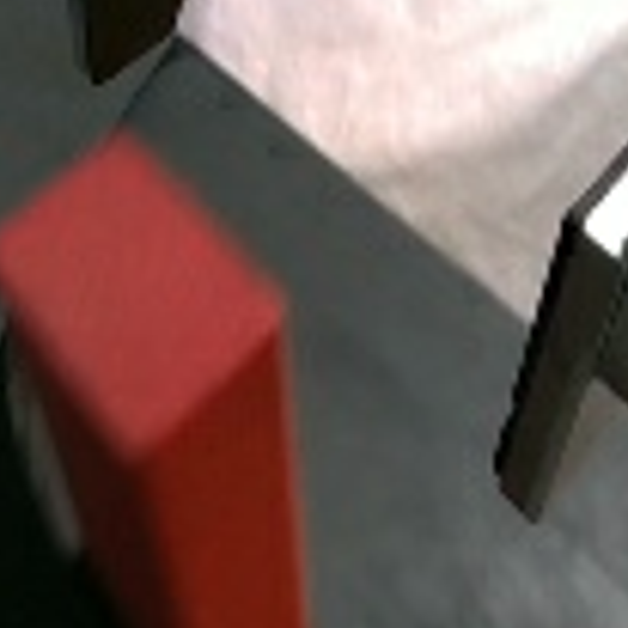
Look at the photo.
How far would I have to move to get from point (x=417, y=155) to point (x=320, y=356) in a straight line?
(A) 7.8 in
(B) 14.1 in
(A) 7.8 in
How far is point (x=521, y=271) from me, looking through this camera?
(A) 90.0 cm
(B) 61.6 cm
(B) 61.6 cm
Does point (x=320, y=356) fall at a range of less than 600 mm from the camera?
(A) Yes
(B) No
(A) Yes
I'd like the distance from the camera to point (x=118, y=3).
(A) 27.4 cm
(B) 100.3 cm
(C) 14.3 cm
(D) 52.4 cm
(C) 14.3 cm
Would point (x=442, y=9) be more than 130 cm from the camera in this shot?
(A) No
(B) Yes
(A) No
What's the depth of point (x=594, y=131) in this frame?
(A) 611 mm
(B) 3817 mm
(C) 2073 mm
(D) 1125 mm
(A) 611 mm
